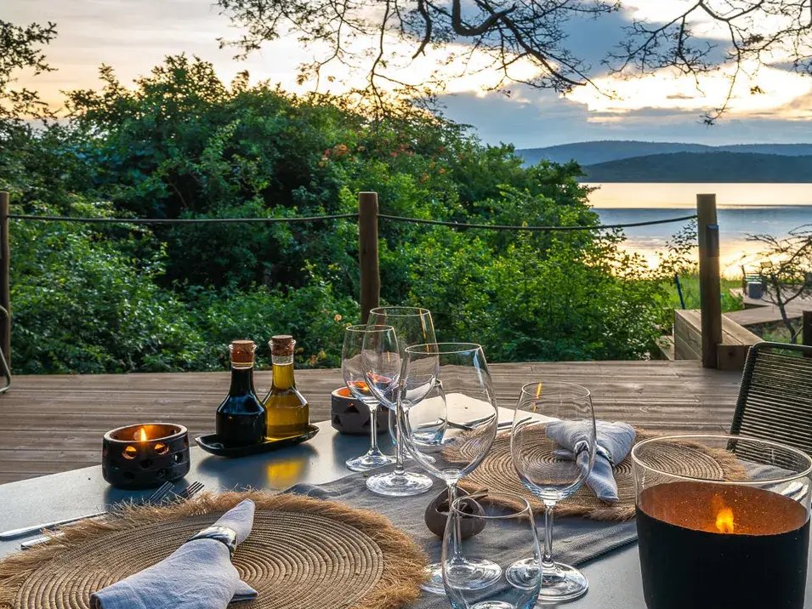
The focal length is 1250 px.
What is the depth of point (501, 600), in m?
0.959
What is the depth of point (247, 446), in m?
1.407
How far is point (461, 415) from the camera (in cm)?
110.2
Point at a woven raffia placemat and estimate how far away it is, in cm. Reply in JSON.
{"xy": [276, 558], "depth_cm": 104.8}
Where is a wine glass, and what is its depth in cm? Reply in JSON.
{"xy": [450, 429], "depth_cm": 109.0}
